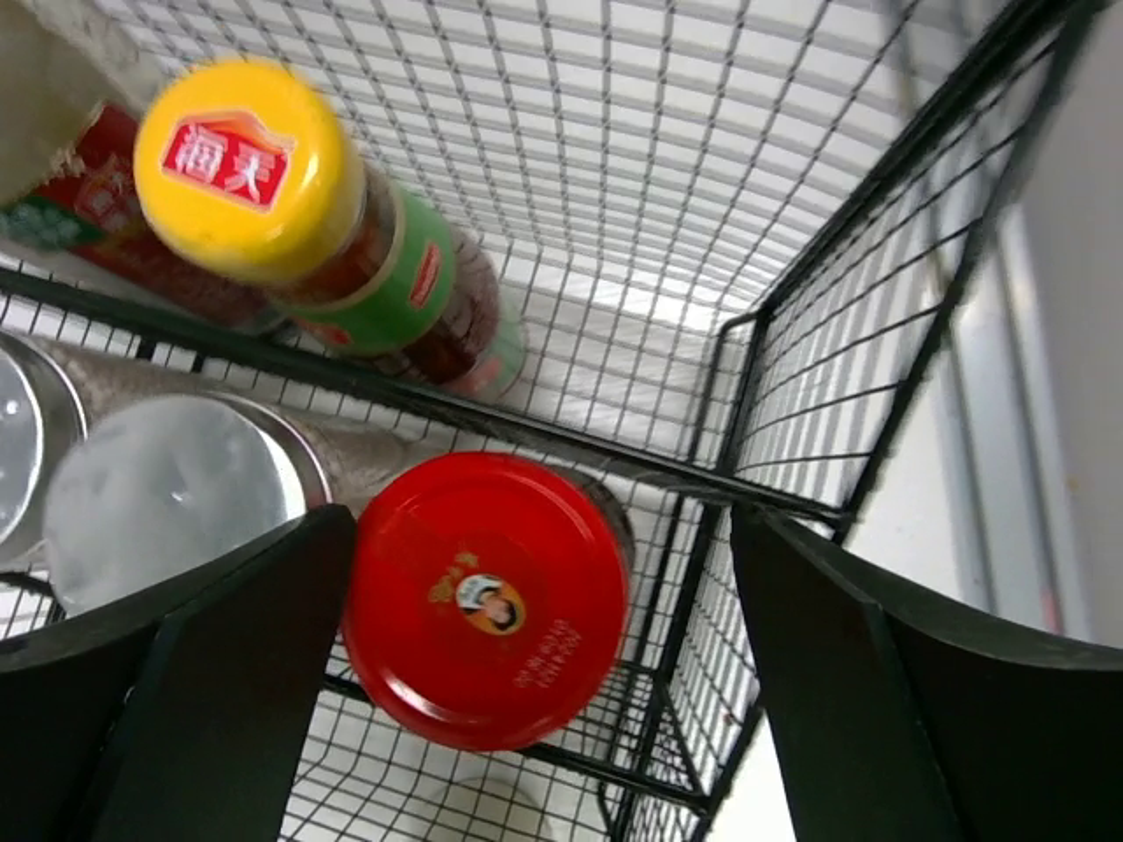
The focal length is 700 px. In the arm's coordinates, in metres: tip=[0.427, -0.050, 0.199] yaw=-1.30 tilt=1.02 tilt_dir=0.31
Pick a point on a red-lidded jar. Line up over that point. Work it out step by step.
Red-lidded jar: pixel (486, 597)
Where the gripper would land: (540, 515)
Gap right in the image: about -0.011 m
Gap up in the image: about -0.018 m
Image right, in the arm's axes = (cos(yaw), sin(yaw)) = (cos(-1.30), sin(-1.30)) = (0.267, -0.964)
Image up, in the arm's axes = (-sin(yaw), cos(yaw)) = (0.964, 0.267)
Move = gap right * image right + gap up * image up = -0.011 * (0.267, -0.964) + (-0.018) * (0.964, 0.267) = (-0.020, 0.006) m
New position = tip + move = (0.427, -0.050) + (-0.020, 0.006) = (0.407, -0.044) m
Distance to move = sqrt((-0.020)^2 + 0.006^2) = 0.021 m
Lined up before the move (within 0.02 m)? 0.021 >= 0.02, so no
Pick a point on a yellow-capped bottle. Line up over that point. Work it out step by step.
Yellow-capped bottle: pixel (244, 169)
Where the gripper would land: (540, 515)
Gap right in the image: about -0.039 m
Gap up in the image: about 0.050 m
Image right, in the arm's axes = (cos(yaw), sin(yaw)) = (cos(-1.30), sin(-1.30)) = (0.267, -0.964)
Image up, in the arm's axes = (-sin(yaw), cos(yaw)) = (0.964, 0.267)
Move = gap right * image right + gap up * image up = -0.039 * (0.267, -0.964) + 0.050 * (0.964, 0.267) = (0.038, 0.051) m
New position = tip + move = (0.427, -0.050) + (0.038, 0.051) = (0.465, 0.001) m
Distance to move = sqrt(0.038^2 + 0.051^2) = 0.064 m
Lined up before the move (within 0.02 m)? 0.064 >= 0.02, so no
